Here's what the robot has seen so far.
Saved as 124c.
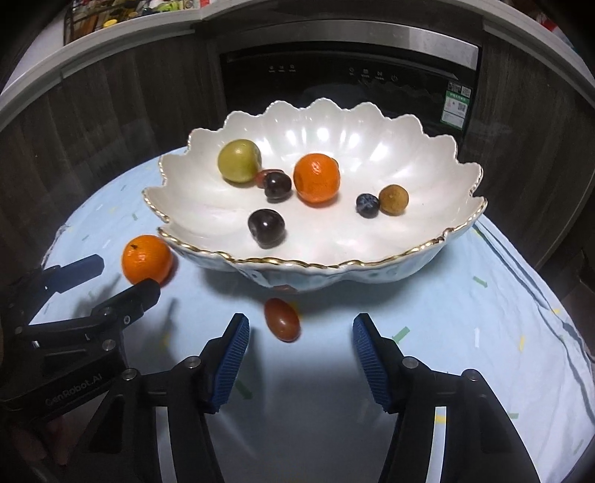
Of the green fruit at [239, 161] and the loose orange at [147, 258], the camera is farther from the green fruit.
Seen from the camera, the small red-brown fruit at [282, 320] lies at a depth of 131 mm.
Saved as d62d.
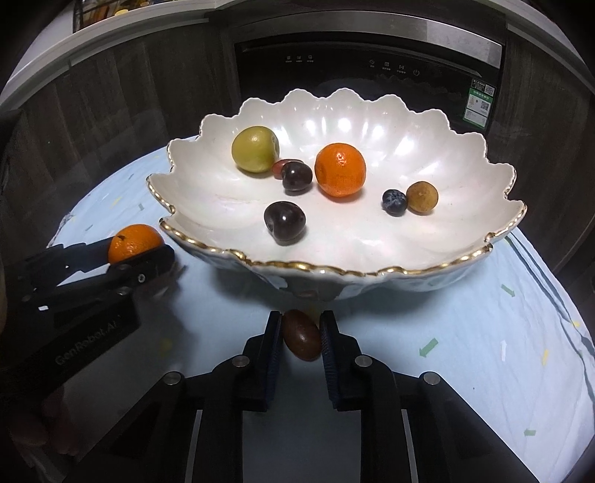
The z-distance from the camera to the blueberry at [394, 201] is 162 mm.
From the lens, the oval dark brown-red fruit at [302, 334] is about 112 mm away.
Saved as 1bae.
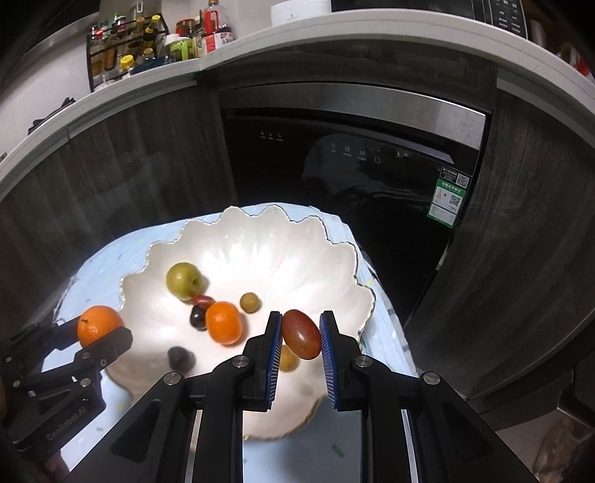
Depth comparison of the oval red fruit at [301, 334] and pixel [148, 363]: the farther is pixel [148, 363].
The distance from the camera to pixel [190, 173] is 574 mm.
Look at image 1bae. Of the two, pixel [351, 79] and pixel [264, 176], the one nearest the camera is pixel [351, 79].
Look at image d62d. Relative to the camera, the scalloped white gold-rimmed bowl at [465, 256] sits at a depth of 63 mm.
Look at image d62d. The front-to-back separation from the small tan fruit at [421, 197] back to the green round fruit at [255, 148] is 35 mm.
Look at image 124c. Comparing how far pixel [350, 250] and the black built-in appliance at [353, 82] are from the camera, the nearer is pixel [350, 250].
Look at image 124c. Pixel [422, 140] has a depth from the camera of 202 mm.
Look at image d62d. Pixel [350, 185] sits 167 mm from the camera.
